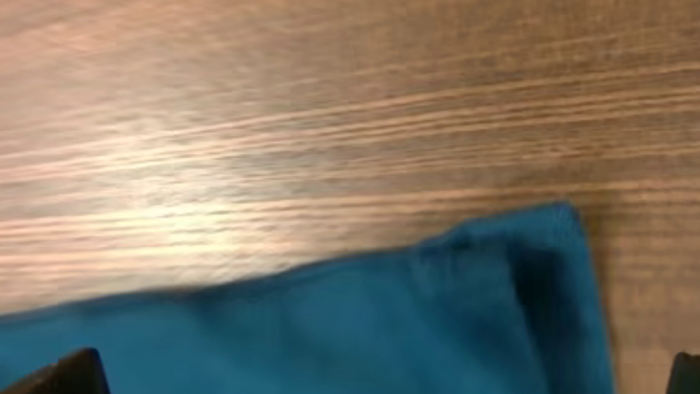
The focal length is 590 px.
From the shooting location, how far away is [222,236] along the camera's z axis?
0.186 metres

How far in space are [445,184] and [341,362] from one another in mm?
59

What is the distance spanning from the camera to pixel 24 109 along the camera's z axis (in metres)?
0.217

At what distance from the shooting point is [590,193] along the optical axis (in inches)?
5.66

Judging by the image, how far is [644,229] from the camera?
0.139 m

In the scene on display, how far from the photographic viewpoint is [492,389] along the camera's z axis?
15.5 centimetres

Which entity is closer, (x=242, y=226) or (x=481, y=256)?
(x=481, y=256)

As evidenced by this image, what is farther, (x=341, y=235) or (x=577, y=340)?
(x=341, y=235)

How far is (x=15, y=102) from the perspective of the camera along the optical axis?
0.718 ft

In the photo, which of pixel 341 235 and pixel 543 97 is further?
pixel 341 235

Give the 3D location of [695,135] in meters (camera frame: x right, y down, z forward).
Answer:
(0.083, -0.015, 0.134)

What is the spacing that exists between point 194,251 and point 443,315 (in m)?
0.081

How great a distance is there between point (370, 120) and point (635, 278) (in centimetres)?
8.1

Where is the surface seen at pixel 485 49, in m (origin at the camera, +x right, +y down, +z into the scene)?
(0.036, -0.039, 0.153)

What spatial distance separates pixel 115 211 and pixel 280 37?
0.081 meters

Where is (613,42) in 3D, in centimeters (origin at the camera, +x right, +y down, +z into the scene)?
(6.6, -3.9, 14.0)

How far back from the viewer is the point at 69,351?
21.2 centimetres

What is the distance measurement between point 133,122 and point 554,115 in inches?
5.26

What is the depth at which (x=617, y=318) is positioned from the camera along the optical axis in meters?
0.142

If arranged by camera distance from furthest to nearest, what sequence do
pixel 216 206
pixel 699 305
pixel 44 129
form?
pixel 44 129 → pixel 216 206 → pixel 699 305

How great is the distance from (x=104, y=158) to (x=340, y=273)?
0.092 metres

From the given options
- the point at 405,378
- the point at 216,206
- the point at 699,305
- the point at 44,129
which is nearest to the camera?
the point at 699,305

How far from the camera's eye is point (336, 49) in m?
0.169
